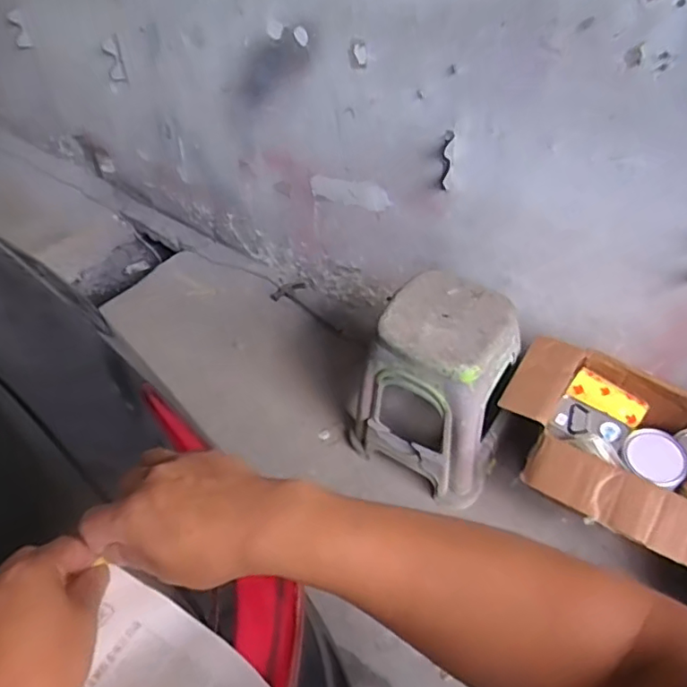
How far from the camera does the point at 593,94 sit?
1173 mm

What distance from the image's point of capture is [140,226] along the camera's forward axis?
2.688m

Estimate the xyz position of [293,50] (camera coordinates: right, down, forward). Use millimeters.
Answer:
(-144, -841, 1614)

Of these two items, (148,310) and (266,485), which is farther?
(148,310)

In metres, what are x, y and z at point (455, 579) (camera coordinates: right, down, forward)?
(0.060, 0.127, 0.308)

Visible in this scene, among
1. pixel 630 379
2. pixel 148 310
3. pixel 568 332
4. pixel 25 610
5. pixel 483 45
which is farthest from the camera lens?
pixel 148 310

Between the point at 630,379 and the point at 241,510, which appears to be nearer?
the point at 241,510

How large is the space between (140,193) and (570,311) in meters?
2.068

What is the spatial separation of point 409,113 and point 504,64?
0.282 metres

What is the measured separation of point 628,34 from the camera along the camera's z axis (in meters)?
1.062

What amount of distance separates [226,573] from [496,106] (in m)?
1.291

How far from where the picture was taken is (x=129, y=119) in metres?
2.388

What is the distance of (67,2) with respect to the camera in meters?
2.173

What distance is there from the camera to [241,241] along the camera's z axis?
234.4cm

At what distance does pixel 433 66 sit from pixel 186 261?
128.8 cm

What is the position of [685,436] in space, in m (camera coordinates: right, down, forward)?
(0.855, 0.232, 1.425)

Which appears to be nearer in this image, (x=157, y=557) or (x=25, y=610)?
(x=25, y=610)

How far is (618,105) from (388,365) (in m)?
0.745

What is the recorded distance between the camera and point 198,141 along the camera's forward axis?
2154 millimetres

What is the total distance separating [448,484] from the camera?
5.035 feet

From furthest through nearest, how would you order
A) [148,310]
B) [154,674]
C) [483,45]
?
[148,310]
[483,45]
[154,674]

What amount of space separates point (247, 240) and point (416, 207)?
0.900 m

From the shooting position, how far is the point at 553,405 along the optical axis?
1.430 m
